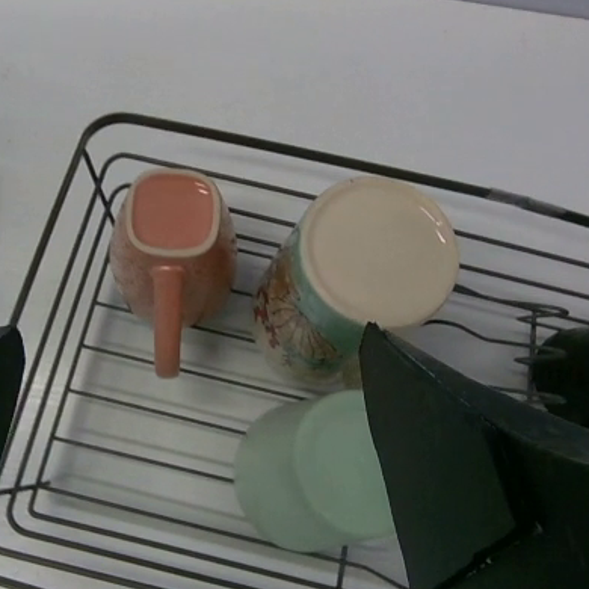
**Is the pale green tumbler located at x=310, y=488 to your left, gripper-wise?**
No.

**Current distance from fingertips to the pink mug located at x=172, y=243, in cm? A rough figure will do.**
16 cm.

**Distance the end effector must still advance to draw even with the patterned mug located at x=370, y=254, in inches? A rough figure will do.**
4 in.

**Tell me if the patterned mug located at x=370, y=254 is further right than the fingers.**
Yes.

